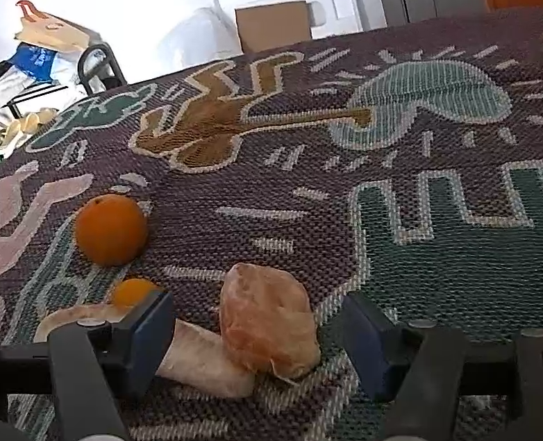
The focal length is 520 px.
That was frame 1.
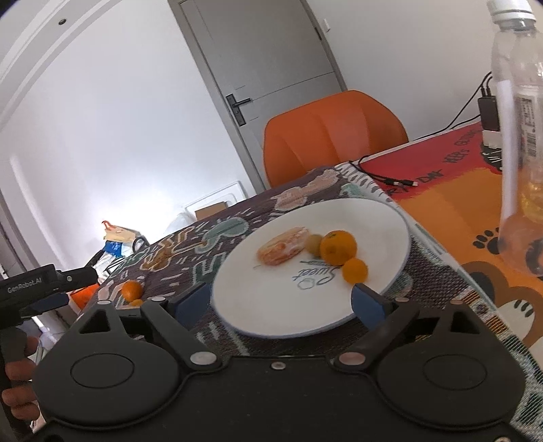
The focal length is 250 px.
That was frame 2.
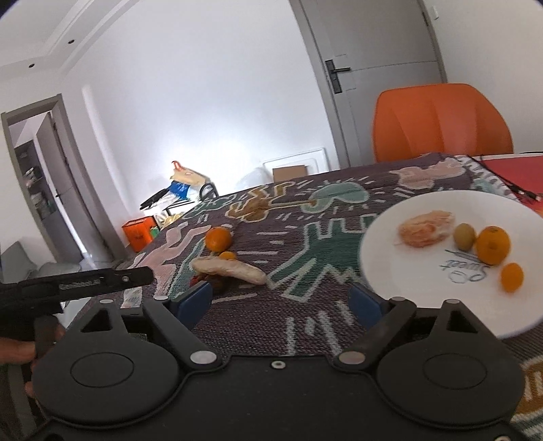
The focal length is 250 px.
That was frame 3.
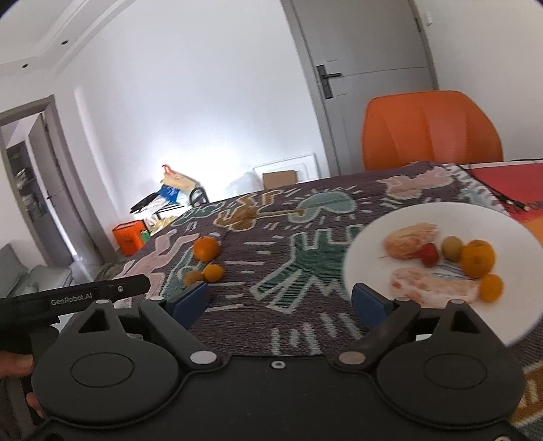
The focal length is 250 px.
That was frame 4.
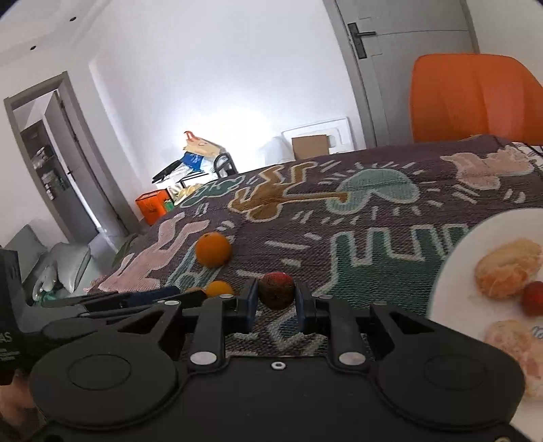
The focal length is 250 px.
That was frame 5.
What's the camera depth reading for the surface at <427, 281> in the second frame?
0.184 m
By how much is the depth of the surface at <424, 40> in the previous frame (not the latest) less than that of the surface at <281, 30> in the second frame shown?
0.243 m
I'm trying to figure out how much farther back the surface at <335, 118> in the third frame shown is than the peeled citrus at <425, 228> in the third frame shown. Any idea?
1.321 m
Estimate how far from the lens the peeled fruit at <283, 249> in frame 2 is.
0.297 m
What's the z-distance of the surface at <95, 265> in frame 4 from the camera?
2.503 m
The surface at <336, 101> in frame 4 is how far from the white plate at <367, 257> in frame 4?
1.533 m
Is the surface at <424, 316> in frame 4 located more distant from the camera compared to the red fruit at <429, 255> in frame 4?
No
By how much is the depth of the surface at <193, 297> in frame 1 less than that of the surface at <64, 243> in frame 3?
2.456 m
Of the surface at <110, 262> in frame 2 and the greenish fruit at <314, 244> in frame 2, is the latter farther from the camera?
No
